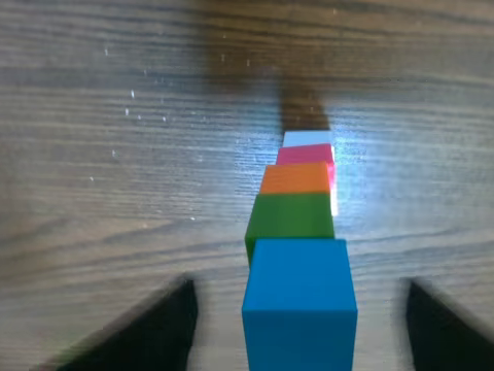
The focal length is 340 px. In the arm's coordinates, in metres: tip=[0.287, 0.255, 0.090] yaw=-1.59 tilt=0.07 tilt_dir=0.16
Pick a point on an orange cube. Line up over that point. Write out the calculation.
Orange cube: pixel (298, 178)
Going straight down, the gripper lands at: (305, 163)
Offset right in the image ≈ -0.002 m
Offset up in the image ≈ 0.021 m, ignoring height (the point only appears below the landing spot because of the viewpoint)
Image right, in the arm's axes = (cos(yaw), sin(yaw)) = (cos(-1.59), sin(-1.59)) = (-0.019, -1.000)
Image up, in the arm's axes = (-sin(yaw), cos(yaw)) = (1.000, -0.019)
Move = offset right × image right + offset up × image up = -0.002 × (-0.019, -1.000) + 0.021 × (1.000, -0.019) = (0.021, 0.002) m
New position = tip + move = (0.287, 0.255) + (0.021, 0.002) = (0.308, 0.257) m
Distance to move = √(0.021² + 0.002²) = 0.021 m
Already lined up (within 0.02 m)? 0.021 ≥ 0.02, so no
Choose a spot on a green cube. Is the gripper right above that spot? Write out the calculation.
Green cube: pixel (290, 215)
Going straight down, the gripper lands at: (305, 163)
Offset right in the image ≈ -0.003 m
Offset up in the image ≈ 0.018 m, ignoring height (the point only appears below the landing spot because of the viewpoint)
Image right, in the arm's axes = (cos(yaw), sin(yaw)) = (cos(-1.59), sin(-1.59)) = (-0.019, -1.000)
Image up, in the arm's axes = (-sin(yaw), cos(yaw)) = (1.000, -0.019)
Move = offset right × image right + offset up × image up = -0.003 × (-0.019, -1.000) + 0.018 × (1.000, -0.019) = (0.018, 0.003) m
New position = tip + move = (0.287, 0.255) + (0.018, 0.003) = (0.305, 0.258) m
Distance to move = √(0.018² + 0.003²) = 0.018 m
Lined up (within 0.02 m)? 0.018 < 0.02, so yes
